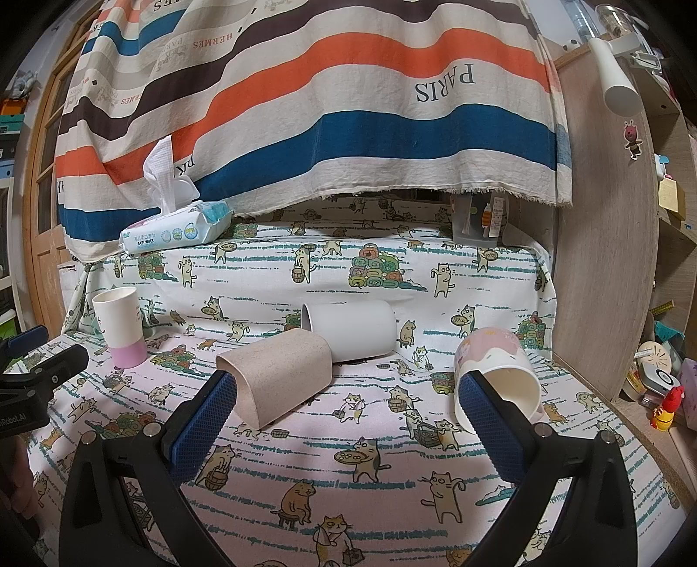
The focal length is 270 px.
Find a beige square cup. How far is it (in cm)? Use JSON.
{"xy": [279, 370], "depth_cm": 22.5}
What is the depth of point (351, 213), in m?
0.504
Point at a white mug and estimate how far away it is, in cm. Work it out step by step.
Location: (356, 329)
Edges: (347, 302), (350, 359)
Span in pixels = sqrt((350 - 347)^2 + (359 - 302)^2) = 57 px
Actual span: about 7.1 cm
Depth = focal length * actual span / span in pixels = 270 * 7.1 / 57 = 33.6 cm
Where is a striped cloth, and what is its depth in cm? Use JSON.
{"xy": [282, 103], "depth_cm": 33.0}
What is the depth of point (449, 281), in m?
0.367
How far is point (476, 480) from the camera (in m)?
0.157
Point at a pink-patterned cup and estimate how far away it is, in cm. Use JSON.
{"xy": [492, 351], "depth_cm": 20.9}
